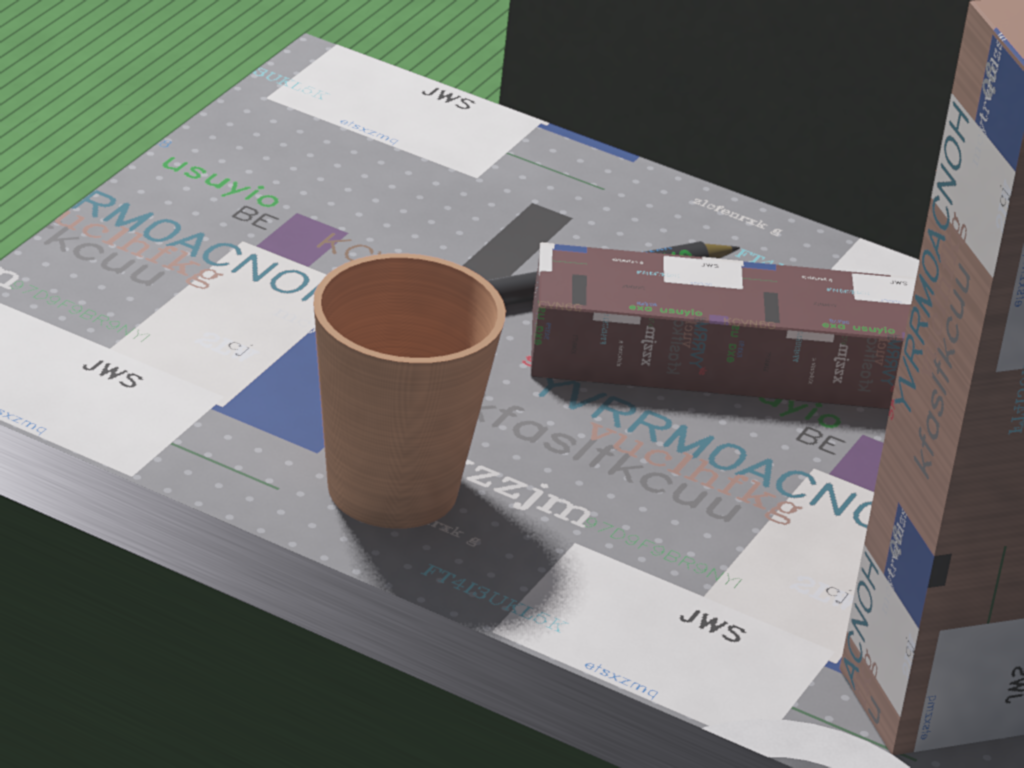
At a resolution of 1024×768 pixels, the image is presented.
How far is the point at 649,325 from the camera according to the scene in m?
1.446

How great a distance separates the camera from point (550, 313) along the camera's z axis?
1444mm

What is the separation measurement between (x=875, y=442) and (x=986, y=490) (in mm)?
230

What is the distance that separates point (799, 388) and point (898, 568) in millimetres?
213

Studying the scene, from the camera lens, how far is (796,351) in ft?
4.763

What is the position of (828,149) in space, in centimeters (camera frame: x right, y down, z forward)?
(17.1, -12.7, 186.3)

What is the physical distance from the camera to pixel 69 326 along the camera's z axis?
146.1cm

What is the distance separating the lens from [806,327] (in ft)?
4.749

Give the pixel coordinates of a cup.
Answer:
(402, 403)

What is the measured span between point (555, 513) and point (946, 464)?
0.223 metres

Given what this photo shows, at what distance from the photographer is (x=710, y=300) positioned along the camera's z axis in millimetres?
1457

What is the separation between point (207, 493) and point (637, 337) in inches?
7.85

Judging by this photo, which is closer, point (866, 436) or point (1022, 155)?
point (1022, 155)

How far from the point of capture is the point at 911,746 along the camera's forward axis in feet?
4.218

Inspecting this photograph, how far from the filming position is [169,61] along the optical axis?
137.31 inches

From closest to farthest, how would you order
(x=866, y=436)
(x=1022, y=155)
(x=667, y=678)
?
(x=1022, y=155)
(x=667, y=678)
(x=866, y=436)

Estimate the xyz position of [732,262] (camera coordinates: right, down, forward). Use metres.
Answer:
(0.095, -0.052, 1.483)

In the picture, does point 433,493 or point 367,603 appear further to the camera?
point 433,493
